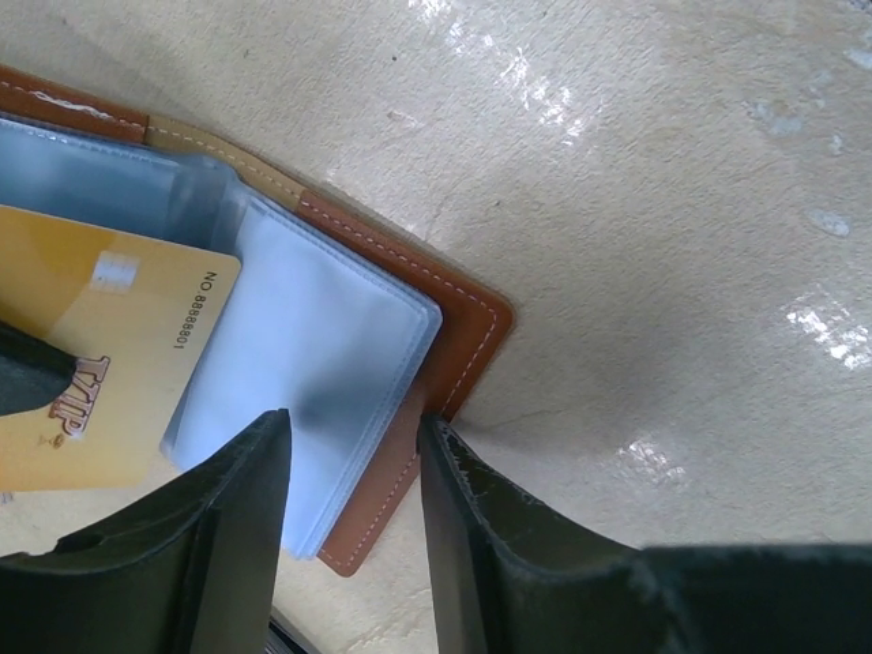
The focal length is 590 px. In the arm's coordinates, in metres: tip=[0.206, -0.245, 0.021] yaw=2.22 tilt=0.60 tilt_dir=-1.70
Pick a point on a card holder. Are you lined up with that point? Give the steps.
Card holder: at (326, 330)
Where the gripper would land if lowered straight down: (357, 424)
Gap right in the picture ≈ -0.008 m
Gap up in the picture ≈ 0.024 m
Picture right, in the arm's axes = (cos(yaw), sin(yaw)) = (cos(2.22), sin(2.22)) = (-0.605, 0.797)
Picture up, in the arm's axes = (-sin(yaw), cos(yaw)) = (-0.797, -0.605)
Move = gap right * picture right + gap up * picture up = -0.008 * (-0.605, 0.797) + 0.024 * (-0.797, -0.605) = (-0.014, -0.021) m
New position = tip + move = (0.206, -0.245) + (-0.014, -0.021) = (0.192, -0.266) m
Distance to move = sqrt((-0.014)^2 + (-0.021)^2) = 0.025 m
Lined up (within 0.02 m)? 0.025 >= 0.02, so no
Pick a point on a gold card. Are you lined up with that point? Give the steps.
Gold card: at (117, 293)
Where the gripper would land if lowered straight down: (357, 424)
Gap right in the picture ≈ -0.049 m
Gap up in the picture ≈ 0.035 m
Picture right, in the arm's axes = (cos(yaw), sin(yaw)) = (cos(2.22), sin(2.22)) = (-0.605, 0.797)
Picture up, in the arm's axes = (-sin(yaw), cos(yaw)) = (-0.797, -0.605)
Move = gap right * picture right + gap up * picture up = -0.049 * (-0.605, 0.797) + 0.035 * (-0.797, -0.605) = (0.002, -0.060) m
New position = tip + move = (0.206, -0.245) + (0.002, -0.060) = (0.208, -0.305) m
Distance to move = sqrt(0.002^2 + (-0.060)^2) = 0.060 m
Lined up (within 0.02 m)? 0.060 >= 0.02, so no
